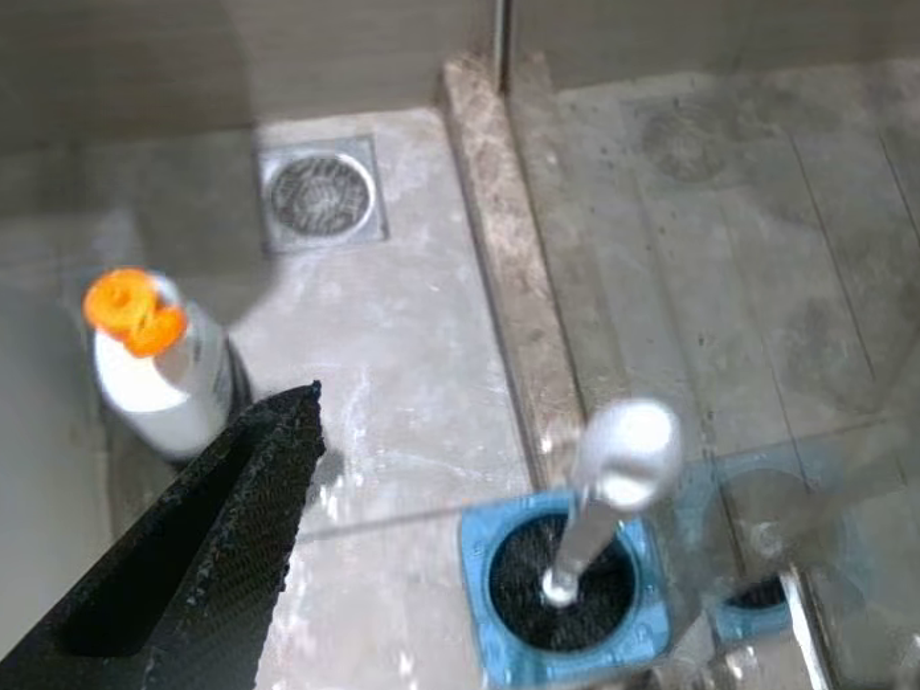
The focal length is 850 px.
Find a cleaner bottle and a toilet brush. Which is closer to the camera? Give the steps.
Cleaner bottle: at (164, 367), depth: about 39.6 cm
Toilet brush: at (614, 488), depth: about 19.9 cm
Compare the depths: 19.9 < 39.6
Answer: toilet brush
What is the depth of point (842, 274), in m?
0.718
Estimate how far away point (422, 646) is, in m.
0.606
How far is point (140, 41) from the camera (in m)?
0.618
